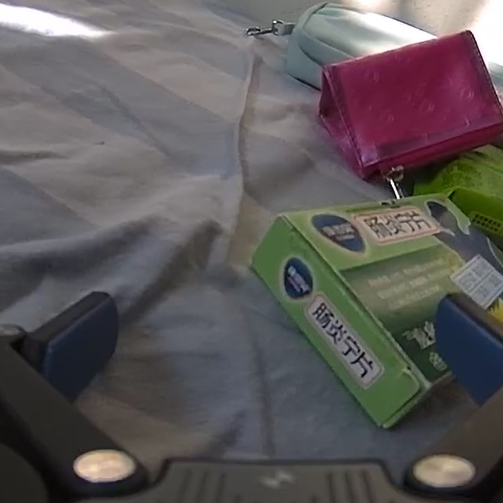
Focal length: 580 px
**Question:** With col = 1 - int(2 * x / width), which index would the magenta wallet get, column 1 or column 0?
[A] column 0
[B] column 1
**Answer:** [A] column 0

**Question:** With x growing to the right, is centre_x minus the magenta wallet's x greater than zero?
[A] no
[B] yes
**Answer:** [A] no

